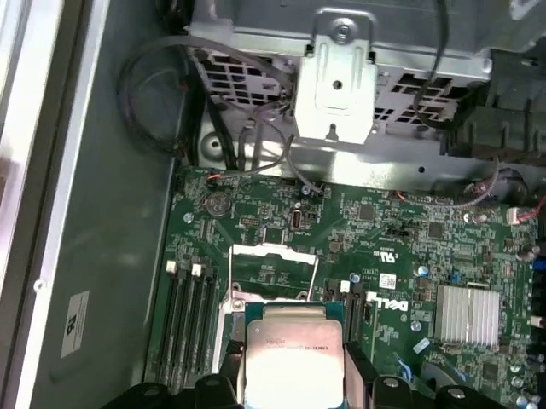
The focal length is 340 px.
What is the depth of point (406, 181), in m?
0.296
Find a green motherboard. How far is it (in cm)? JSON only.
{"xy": [397, 259], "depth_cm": 27.5}
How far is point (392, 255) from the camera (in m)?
0.275
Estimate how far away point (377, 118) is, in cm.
29.3
